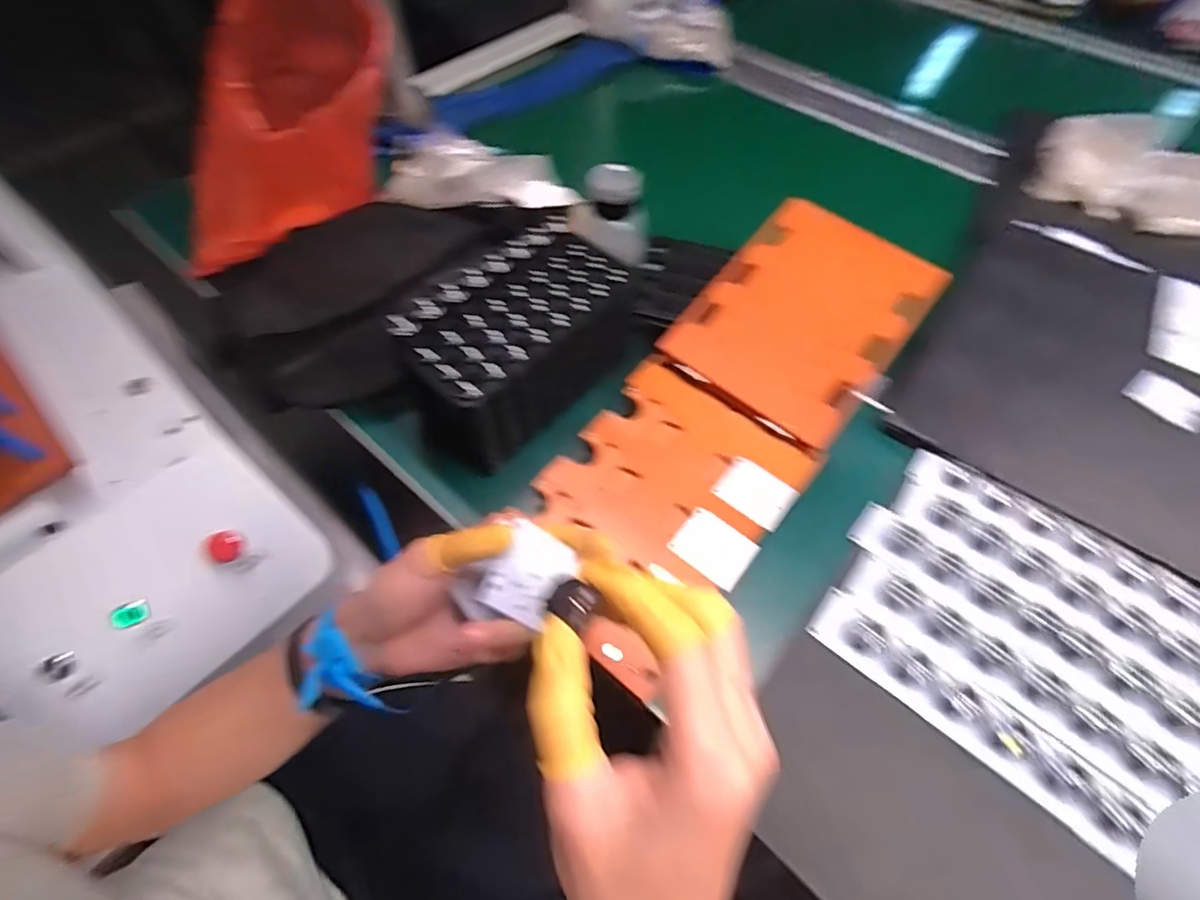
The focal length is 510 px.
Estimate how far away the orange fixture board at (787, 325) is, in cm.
47.2
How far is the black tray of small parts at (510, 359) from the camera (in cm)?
44.8
